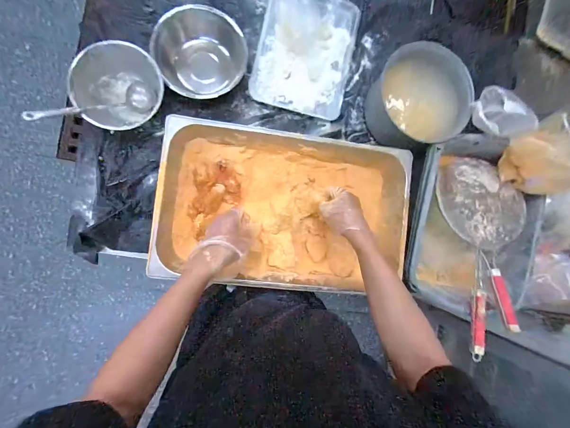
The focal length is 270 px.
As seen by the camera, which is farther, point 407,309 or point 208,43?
point 208,43

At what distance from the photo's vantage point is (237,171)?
66.2cm

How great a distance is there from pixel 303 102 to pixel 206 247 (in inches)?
18.52

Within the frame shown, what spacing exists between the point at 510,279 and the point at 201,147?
2.741 ft

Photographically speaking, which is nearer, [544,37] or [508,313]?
[508,313]

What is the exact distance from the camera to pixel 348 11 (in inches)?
28.54

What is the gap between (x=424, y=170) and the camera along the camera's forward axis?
0.634m

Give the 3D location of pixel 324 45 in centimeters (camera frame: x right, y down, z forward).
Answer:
(10.3, -43.9, 70.9)

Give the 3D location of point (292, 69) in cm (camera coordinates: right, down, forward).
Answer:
(1.9, -37.9, 71.2)

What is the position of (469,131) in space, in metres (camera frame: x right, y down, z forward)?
(0.438, -0.196, 0.644)

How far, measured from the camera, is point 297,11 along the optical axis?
65.9 cm

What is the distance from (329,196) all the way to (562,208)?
2.334 feet

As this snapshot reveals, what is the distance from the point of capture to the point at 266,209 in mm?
669

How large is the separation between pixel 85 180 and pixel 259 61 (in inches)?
20.56

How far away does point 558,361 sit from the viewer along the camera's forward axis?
78.5cm

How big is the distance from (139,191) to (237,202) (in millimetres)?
245

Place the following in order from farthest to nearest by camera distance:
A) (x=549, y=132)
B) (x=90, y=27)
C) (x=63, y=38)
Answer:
(x=549, y=132), (x=90, y=27), (x=63, y=38)

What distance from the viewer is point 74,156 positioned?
62.8 cm

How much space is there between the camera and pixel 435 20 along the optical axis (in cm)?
80.9

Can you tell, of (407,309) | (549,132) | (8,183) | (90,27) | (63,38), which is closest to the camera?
(407,309)

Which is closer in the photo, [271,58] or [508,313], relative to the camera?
[508,313]

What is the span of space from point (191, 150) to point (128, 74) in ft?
0.806

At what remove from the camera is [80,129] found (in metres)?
0.634
